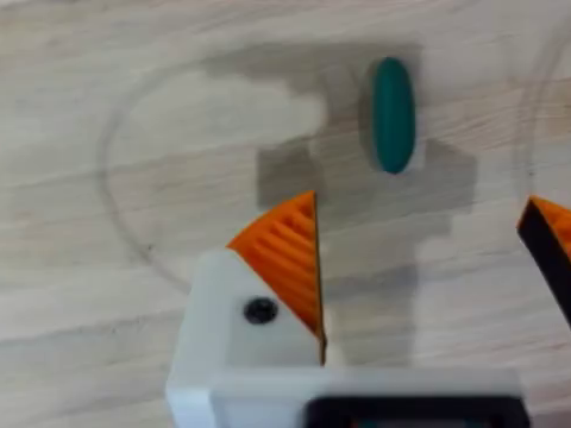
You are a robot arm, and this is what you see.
Is the vegetable's width bigger than 1.5cm?
(1) Yes
(2) No
1
Along whichever side is longest, how long is the vegetable?
(1) 18.0cm
(2) 8.9cm
2
What depth would a depth sensor at the camera report for the vegetable?
(1) 10.7cm
(2) 6.0cm
(3) 19.1cm
(4) 34.3cm
4
